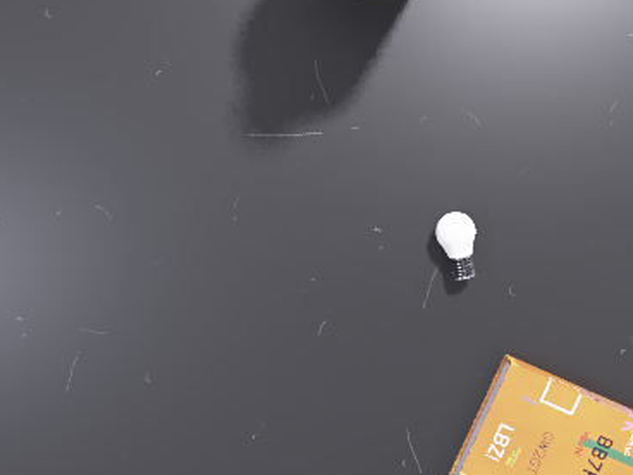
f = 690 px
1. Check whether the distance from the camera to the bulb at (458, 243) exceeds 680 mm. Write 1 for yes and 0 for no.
0
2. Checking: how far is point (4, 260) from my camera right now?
The camera is 402 mm from point (4, 260).
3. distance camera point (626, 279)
Approximately 374 mm.
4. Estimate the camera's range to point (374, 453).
The depth is 392 mm.
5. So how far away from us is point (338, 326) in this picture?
Its depth is about 389 mm.
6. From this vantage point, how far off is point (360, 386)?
390 mm.
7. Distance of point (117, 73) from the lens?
It's about 388 mm away.
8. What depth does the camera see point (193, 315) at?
Its depth is about 395 mm.
